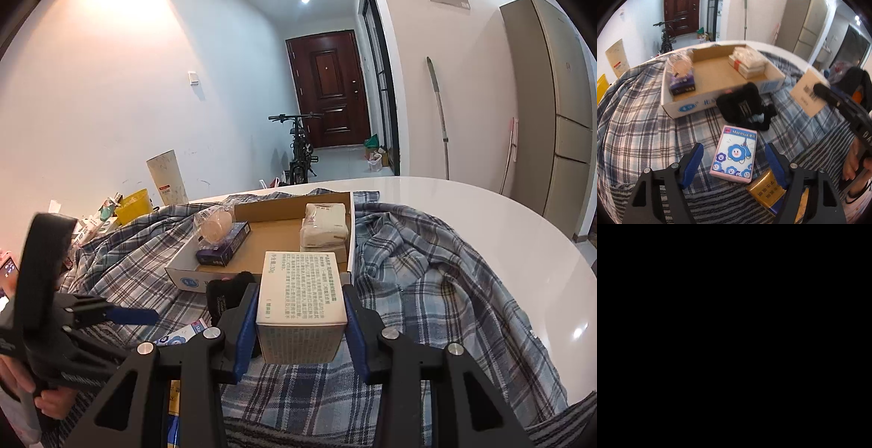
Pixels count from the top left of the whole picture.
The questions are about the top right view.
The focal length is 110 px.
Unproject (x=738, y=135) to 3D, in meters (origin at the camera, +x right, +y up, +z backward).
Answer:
(0.005, -0.026, -0.141)

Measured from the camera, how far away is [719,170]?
4.26 inches

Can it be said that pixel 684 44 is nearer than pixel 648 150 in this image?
No

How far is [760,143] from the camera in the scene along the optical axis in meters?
0.16

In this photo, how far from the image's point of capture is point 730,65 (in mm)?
265

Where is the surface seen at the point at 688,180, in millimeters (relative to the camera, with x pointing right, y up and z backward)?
(-34, -47, -62)

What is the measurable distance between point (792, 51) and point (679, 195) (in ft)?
6.26

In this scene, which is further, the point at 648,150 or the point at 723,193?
the point at 648,150

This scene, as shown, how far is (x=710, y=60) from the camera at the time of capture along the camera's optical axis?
27.5cm

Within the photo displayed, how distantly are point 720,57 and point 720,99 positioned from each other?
0.20 metres

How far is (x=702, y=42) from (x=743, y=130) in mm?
2865

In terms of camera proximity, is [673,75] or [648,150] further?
[673,75]

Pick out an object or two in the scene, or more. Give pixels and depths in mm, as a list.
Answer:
- purple box (682, 86): 184 mm
- gold pack (766, 187): 91 mm
- tray (686, 108): 157 mm
- striped cloth (717, 198): 91 mm

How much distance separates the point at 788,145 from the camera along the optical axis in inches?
6.44

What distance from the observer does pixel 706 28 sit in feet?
7.02

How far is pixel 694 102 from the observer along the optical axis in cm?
15.7

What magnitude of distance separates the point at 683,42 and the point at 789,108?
10.426 ft

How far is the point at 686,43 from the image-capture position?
2108 mm
